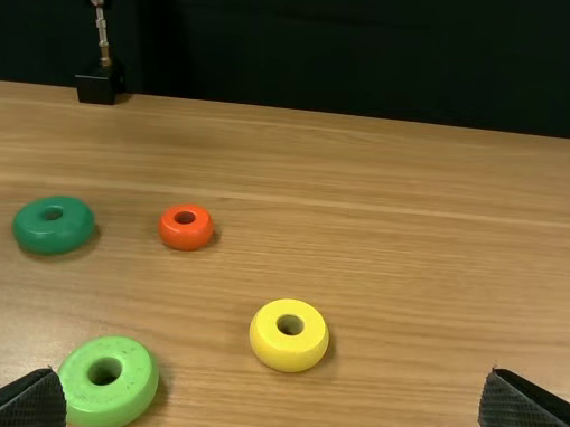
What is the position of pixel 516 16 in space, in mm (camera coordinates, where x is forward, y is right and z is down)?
(623, 321, -274)

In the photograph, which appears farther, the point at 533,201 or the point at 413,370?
the point at 533,201

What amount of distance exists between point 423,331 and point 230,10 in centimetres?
53.7

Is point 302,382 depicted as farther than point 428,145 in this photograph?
No

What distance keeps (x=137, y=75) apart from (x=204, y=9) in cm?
15.1

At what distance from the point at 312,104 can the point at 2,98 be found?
43.4 cm

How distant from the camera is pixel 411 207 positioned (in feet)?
1.41

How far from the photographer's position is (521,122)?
2.289 feet

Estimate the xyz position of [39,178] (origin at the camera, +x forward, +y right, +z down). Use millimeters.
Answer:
(403, -232, -33)

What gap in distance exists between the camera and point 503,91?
675 millimetres

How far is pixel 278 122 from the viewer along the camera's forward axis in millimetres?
567

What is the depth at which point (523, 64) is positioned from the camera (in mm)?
654

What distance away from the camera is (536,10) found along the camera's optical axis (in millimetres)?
618

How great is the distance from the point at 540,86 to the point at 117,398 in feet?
2.34

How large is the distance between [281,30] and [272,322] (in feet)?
1.68

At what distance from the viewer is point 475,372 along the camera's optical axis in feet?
0.90

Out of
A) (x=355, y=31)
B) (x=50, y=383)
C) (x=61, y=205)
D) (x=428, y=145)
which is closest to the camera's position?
(x=50, y=383)

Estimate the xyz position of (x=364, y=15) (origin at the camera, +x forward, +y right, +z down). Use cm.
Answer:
(63.4, 11.2, -28.2)

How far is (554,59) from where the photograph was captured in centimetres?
64.8

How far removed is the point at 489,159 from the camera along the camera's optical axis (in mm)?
543

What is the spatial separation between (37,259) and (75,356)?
11.9 centimetres

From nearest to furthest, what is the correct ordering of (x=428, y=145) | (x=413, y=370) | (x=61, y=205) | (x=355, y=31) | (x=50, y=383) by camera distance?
(x=50, y=383), (x=413, y=370), (x=61, y=205), (x=428, y=145), (x=355, y=31)

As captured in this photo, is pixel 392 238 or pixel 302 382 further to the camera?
pixel 392 238
